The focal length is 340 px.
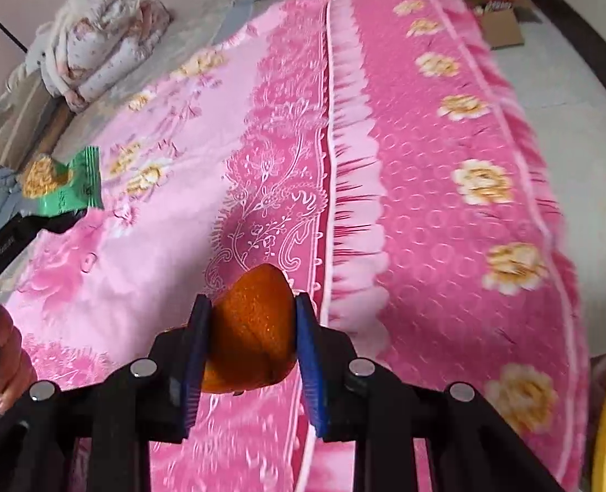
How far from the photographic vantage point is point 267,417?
21.7 centimetres

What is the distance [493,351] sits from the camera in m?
0.187

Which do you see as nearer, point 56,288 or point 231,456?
point 231,456

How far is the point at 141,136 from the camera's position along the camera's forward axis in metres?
0.597

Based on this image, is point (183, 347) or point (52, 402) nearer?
point (52, 402)

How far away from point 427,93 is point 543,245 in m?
0.192

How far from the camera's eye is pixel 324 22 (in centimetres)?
47.2

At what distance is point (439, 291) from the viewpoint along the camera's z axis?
8.65 inches

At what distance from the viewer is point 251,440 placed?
0.687ft

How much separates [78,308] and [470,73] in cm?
59.7

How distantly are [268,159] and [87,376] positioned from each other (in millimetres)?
330

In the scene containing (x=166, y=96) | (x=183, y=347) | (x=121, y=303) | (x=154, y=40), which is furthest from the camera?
(x=154, y=40)

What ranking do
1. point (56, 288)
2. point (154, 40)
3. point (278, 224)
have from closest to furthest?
point (278, 224), point (56, 288), point (154, 40)

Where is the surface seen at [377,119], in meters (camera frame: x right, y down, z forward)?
(0.077, -0.124, 0.319)

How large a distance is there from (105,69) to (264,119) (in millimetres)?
1296

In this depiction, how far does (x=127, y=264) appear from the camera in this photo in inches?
16.03

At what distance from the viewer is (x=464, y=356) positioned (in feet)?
0.631

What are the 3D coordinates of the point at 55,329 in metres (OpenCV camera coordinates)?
(-0.366, 0.137, 0.403)

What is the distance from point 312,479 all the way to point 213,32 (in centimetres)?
119.3

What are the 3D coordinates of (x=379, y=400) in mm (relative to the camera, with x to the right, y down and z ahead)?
(18, 35, 69)

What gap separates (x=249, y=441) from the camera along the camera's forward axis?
209 millimetres

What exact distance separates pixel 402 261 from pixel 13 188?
1972 millimetres

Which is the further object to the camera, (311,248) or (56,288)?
(56,288)
